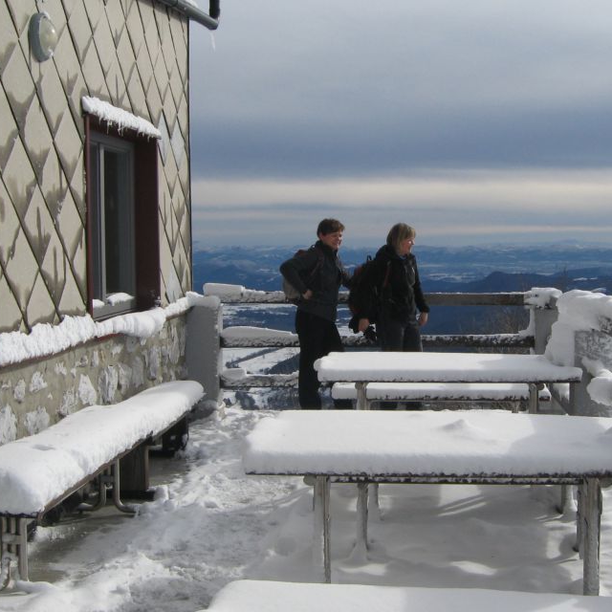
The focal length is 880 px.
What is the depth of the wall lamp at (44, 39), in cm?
434.4
